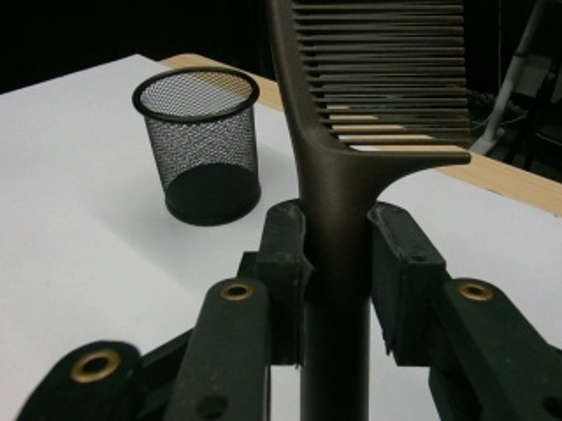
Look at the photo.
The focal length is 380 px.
> is the point at 408,72 more distant from the lens than the point at 181,181
Reply YES or NO.
NO
> Find the distance between the point at 9,213 and the point at 408,72.
In the real scene, the point at 9,213 and the point at 408,72 are separated by 35.6 cm, point to point.
> Can you tell how far the point at 62,342 is from the camera?
Along the camera's viewing axis, the point at 62,342 is 23.8 cm out.
> camera to the point at 20,249 longer than camera to the point at 510,41? Reply YES or NO.
NO
